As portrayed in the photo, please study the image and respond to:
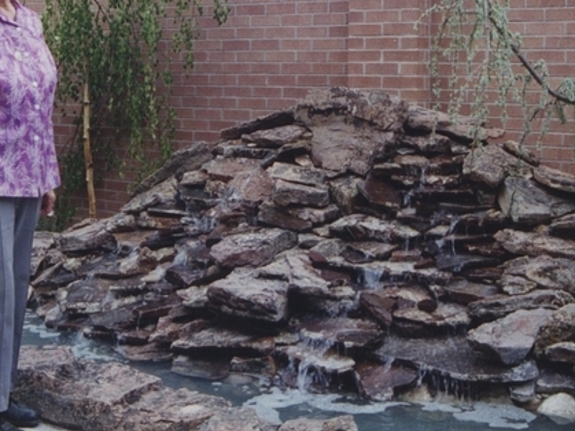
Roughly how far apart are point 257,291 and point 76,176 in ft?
12.7

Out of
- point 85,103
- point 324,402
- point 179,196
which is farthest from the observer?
point 85,103

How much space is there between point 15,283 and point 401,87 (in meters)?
3.91

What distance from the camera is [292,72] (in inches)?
308

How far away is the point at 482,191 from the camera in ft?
19.9

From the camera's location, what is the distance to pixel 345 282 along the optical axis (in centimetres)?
566

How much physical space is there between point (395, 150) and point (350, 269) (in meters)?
1.04

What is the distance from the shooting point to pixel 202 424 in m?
3.75

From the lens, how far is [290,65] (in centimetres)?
782

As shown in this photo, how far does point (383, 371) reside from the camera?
16.6 feet

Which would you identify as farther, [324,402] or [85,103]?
[85,103]

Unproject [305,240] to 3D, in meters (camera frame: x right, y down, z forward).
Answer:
(0.10, 0.15, 6.06)

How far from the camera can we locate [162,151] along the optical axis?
8.16m

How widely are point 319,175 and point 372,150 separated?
0.36 metres

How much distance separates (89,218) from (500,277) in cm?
363

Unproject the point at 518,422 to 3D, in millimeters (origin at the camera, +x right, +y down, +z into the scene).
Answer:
(993, 888, 4599)

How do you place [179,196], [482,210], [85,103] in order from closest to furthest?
[482,210]
[179,196]
[85,103]

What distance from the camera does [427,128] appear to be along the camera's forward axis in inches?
254

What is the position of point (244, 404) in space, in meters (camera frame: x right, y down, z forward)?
(-0.19, 0.86, 4.82)

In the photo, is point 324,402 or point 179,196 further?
point 179,196

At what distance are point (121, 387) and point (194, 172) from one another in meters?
3.30

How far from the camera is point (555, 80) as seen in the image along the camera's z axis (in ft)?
22.0

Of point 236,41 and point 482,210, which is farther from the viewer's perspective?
point 236,41
